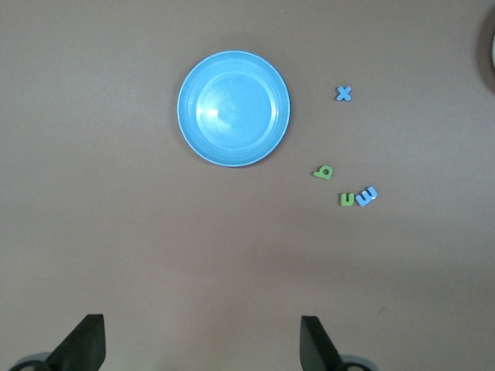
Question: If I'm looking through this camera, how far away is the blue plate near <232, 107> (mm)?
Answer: The camera is 605 millimetres from the blue plate near <232, 107>.

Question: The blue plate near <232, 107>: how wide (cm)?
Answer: 20 centimetres

